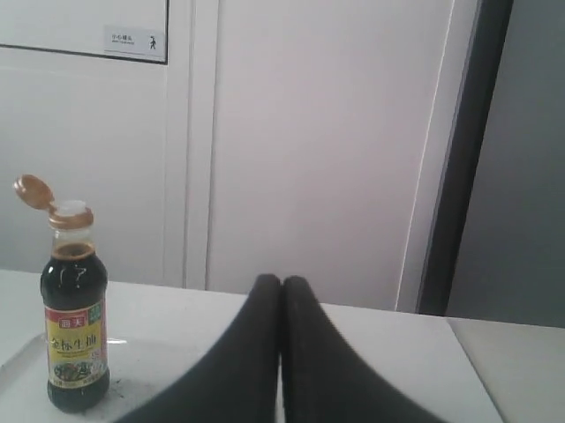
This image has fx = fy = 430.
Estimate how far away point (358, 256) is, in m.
1.188
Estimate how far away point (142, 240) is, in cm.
121.0
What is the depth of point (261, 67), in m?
1.063
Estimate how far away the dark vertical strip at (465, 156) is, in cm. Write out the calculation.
True span ≈ 6.7 cm
Edges: (449, 153), (477, 159)
Span in the image = √((477 - 449)² + (159 - 153)²) = 29 px
Depth = focal length × true span / span in the image = 430 × 6.7 / 29 = 99.3 cm
